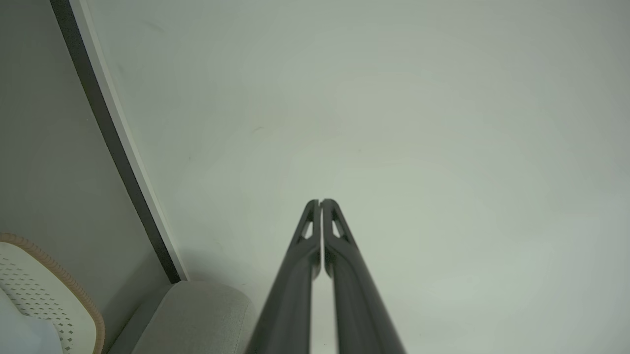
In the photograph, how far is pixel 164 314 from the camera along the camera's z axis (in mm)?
603

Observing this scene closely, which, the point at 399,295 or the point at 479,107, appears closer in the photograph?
the point at 479,107

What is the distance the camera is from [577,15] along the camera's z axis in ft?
1.410

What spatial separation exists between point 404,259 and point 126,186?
844mm

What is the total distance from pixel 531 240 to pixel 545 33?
57.1 centimetres

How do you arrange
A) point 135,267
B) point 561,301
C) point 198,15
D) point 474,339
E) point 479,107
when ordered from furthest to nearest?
point 474,339, point 561,301, point 135,267, point 479,107, point 198,15

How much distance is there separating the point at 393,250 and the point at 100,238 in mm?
790

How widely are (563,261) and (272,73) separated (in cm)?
104.1

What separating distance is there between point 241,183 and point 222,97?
0.217 m

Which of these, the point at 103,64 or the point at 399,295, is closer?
the point at 103,64

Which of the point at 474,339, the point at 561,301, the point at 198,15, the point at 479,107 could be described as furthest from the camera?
the point at 474,339

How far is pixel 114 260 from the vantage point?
0.601 metres

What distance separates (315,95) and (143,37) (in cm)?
36.5

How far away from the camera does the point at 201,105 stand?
537mm

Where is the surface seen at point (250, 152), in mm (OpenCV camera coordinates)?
(-161, -83, 591)

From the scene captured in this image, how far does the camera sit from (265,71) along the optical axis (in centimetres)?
50.0

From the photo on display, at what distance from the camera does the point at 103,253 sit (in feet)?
1.864

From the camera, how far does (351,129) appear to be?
559mm

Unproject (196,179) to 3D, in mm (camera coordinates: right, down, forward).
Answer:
(-315, -18, 634)

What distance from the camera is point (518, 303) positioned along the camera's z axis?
2.803ft

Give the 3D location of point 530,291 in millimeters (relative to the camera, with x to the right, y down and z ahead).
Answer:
(762, 374, 818)

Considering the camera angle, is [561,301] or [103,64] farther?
[561,301]

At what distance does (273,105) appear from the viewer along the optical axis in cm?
53.5
